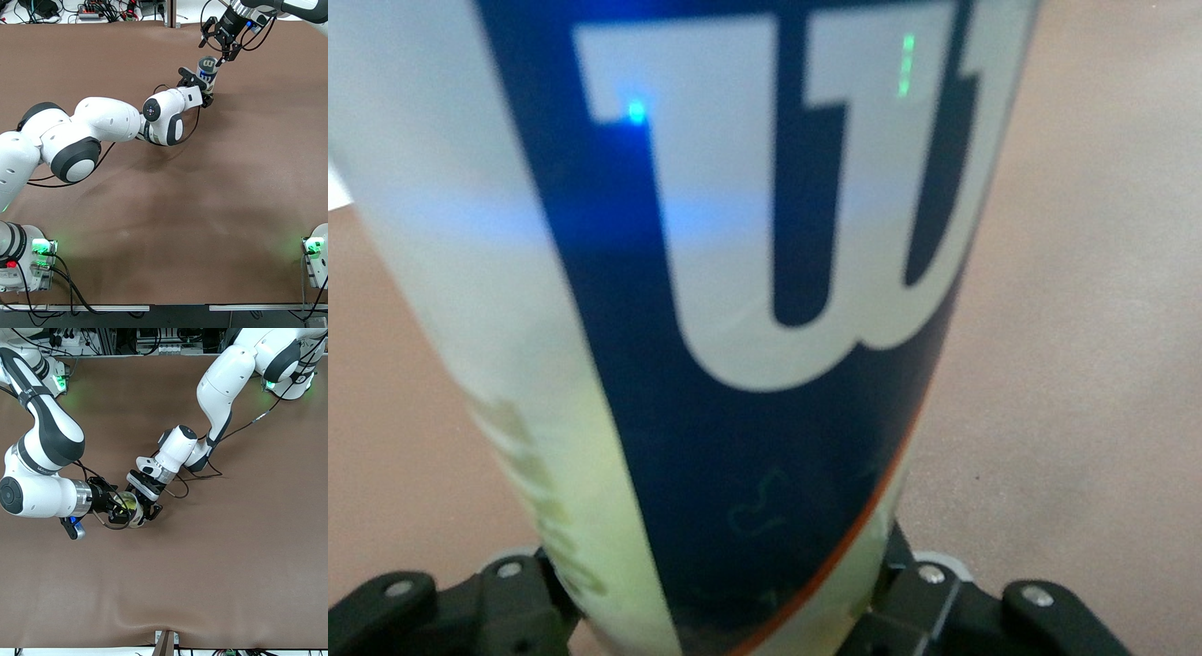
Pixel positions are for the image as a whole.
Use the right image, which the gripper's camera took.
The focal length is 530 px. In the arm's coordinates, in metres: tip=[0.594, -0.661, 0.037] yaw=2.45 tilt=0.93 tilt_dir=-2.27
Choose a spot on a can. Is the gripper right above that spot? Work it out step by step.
Can: pixel (767, 273)
Spot straight below the gripper: (742, 590)
Error right in the image: about 0.011 m
Error up in the image: about -0.032 m (as if seen from straight overhead; perspective puts the point's pixel above the landing spot)
Image right, in the arm's axes = (cos(yaw), sin(yaw)) = (cos(2.45), sin(2.45)) = (-0.770, 0.638)
Image up, in the arm's axes = (-sin(yaw), cos(yaw)) = (-0.638, -0.770)
Move = error right * image right + error up * image up = 0.011 * (-0.770, 0.638) + (-0.032) * (-0.638, -0.770) = (0.012, 0.032) m
Target = tip + move = (0.594, -0.661) + (0.012, 0.032) = (0.606, -0.629) m
Distance to move = sqrt(0.012^2 + 0.032^2) = 0.034 m
Lined up (within 0.02 m)? 0.034 >= 0.02, so no
